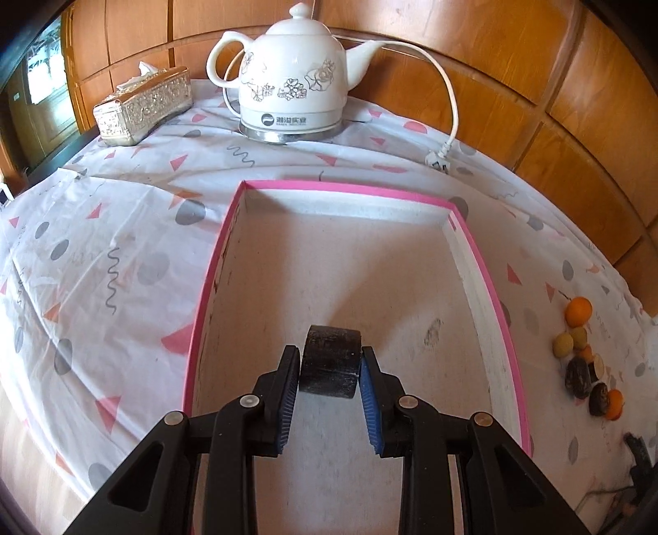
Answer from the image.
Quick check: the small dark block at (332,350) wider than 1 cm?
Yep
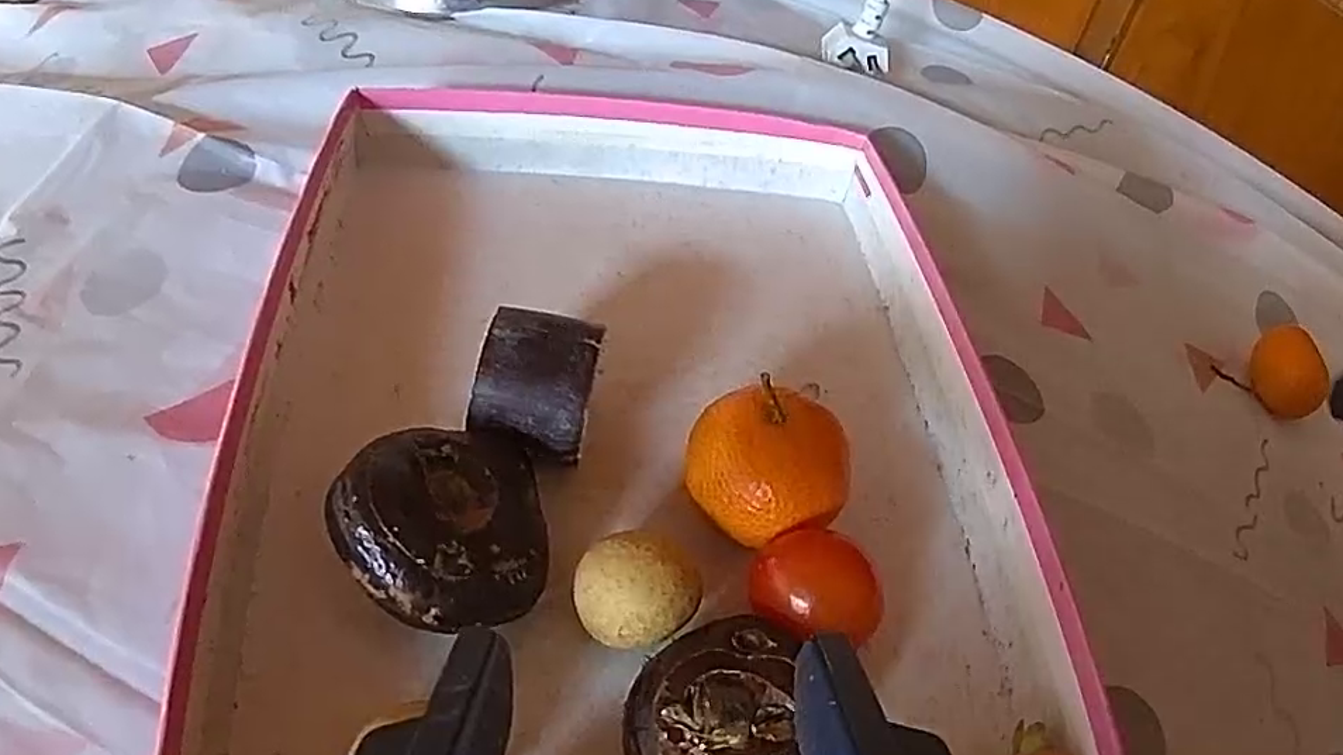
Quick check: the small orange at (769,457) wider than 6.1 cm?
Nope
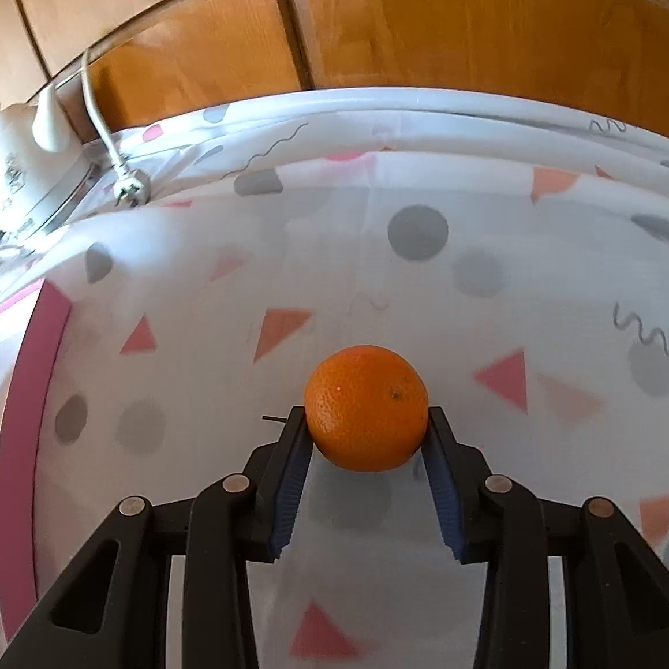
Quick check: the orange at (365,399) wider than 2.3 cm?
Yep
